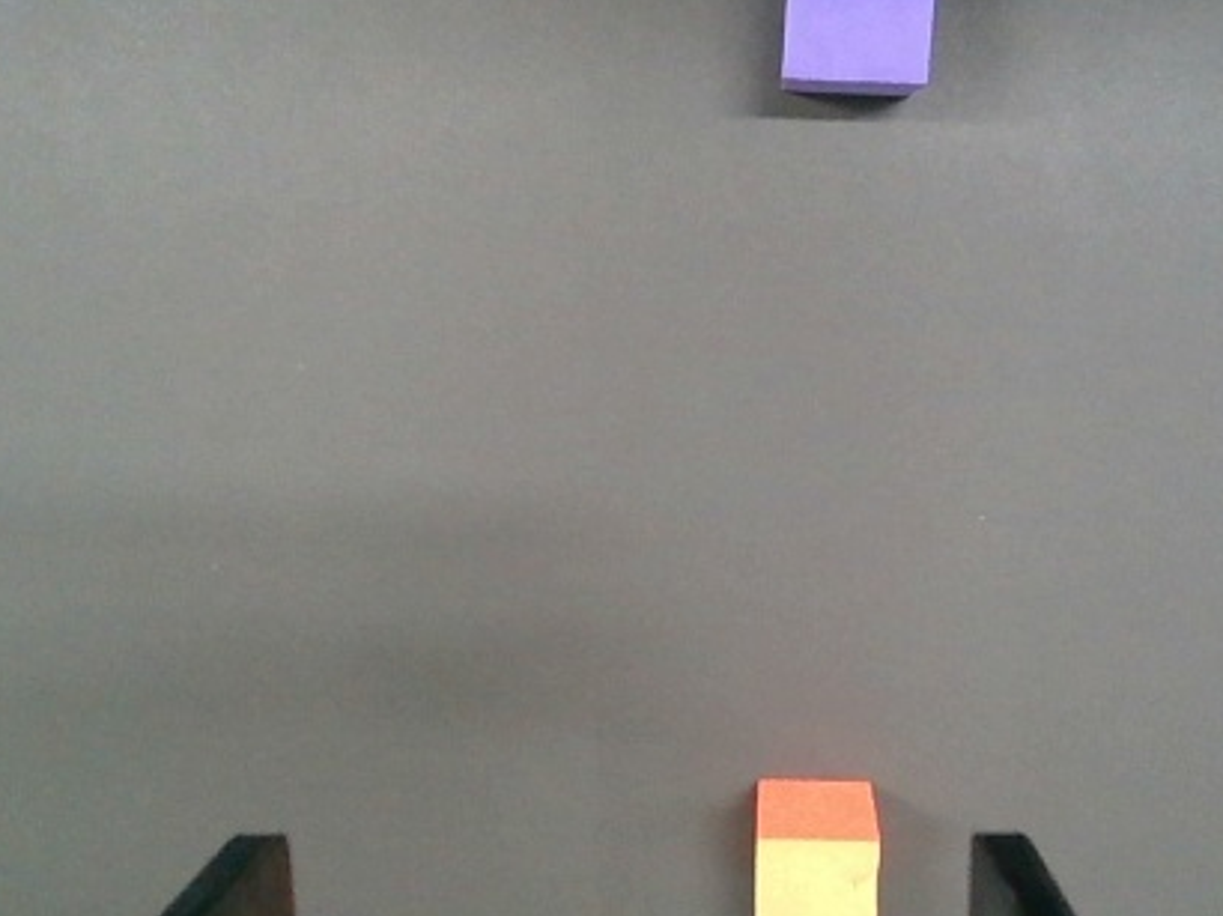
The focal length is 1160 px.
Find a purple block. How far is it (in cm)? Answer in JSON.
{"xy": [860, 7], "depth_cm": 48.2}
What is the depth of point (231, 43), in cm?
55.8
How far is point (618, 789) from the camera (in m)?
0.631
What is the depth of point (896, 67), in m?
0.488
